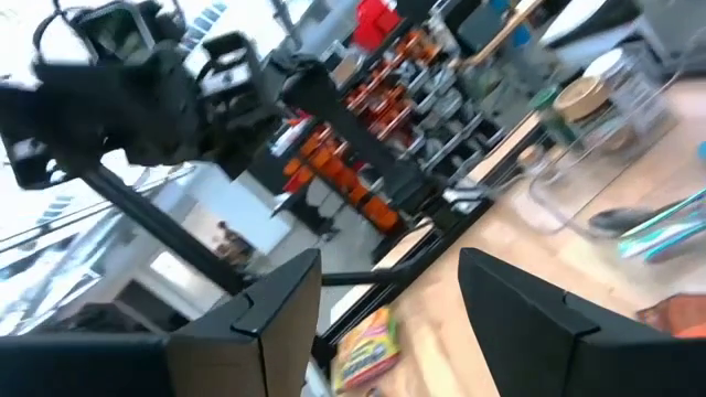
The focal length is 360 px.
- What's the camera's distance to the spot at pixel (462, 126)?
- Roughly 223.7 cm from the viewpoint.
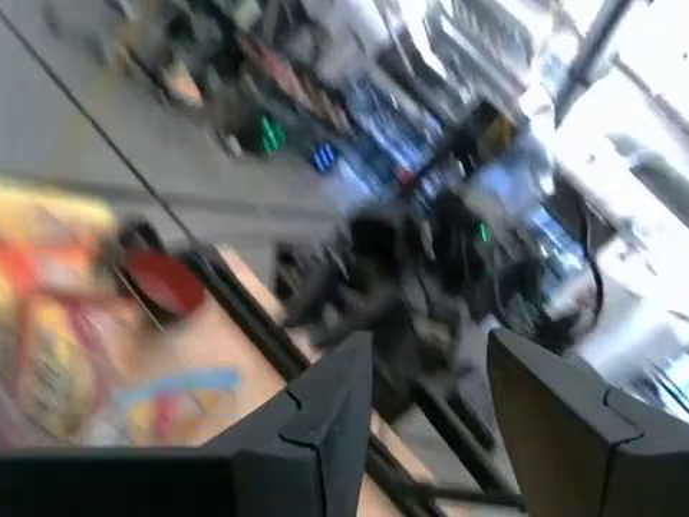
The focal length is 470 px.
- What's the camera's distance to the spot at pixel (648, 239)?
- Roughly 382.5 cm from the viewpoint.
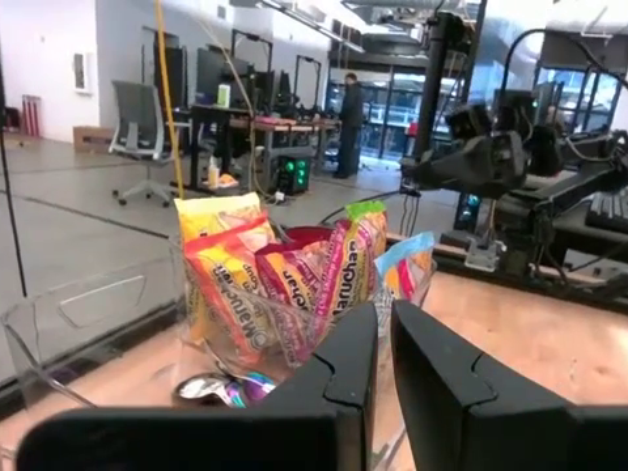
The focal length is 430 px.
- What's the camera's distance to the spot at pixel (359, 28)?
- Roughly 523.6 cm from the viewpoint.
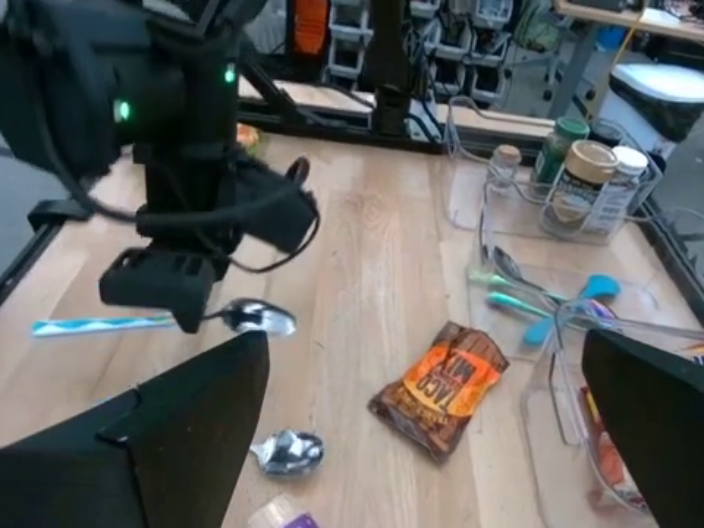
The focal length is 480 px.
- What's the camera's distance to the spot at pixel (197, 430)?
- Roughly 7.5 cm from the viewpoint.
